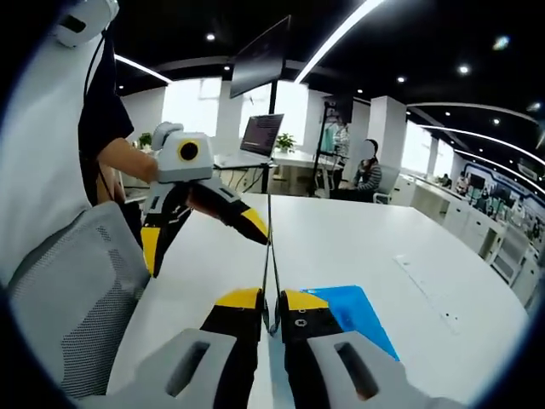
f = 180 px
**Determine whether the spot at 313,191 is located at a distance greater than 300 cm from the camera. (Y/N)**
N

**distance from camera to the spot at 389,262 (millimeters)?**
It's about 383 mm away.

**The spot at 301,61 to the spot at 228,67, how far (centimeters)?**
I'd say 164.5 cm.

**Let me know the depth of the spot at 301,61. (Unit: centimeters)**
Roughly 270.1 cm.

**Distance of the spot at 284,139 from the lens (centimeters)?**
Somewhere near 311.9 cm.

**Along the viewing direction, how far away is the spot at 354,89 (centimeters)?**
Around 345.5 cm.

